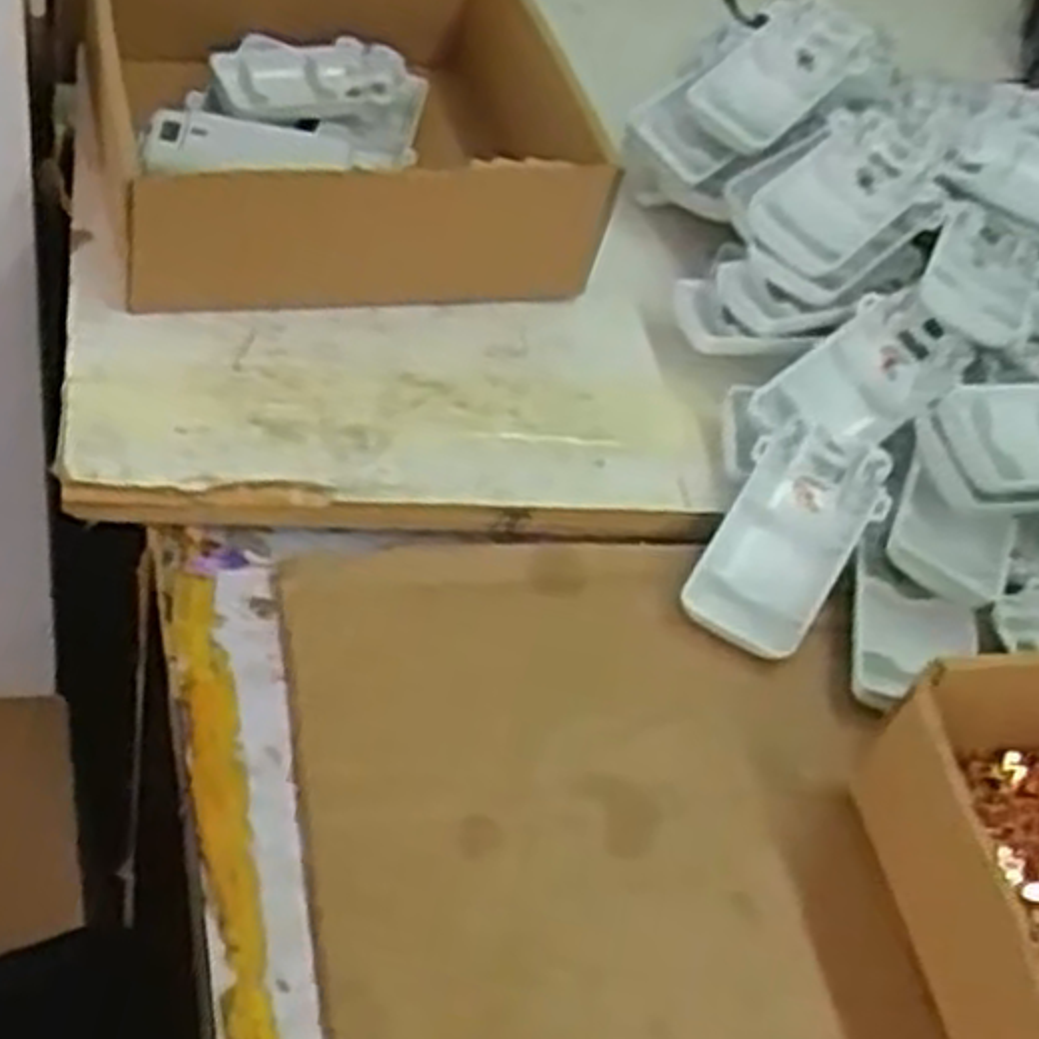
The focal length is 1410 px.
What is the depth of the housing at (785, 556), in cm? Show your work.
Edges: (863, 434), (748, 653)
Physical span ~ 9.4 cm
Apparent span = sqrt((863 - 748)**2 + (653 - 434)**2) = 247 px
Depth = focal length * physical span / apparent span = 1410 * 9.4 / 247 = 53.7 cm
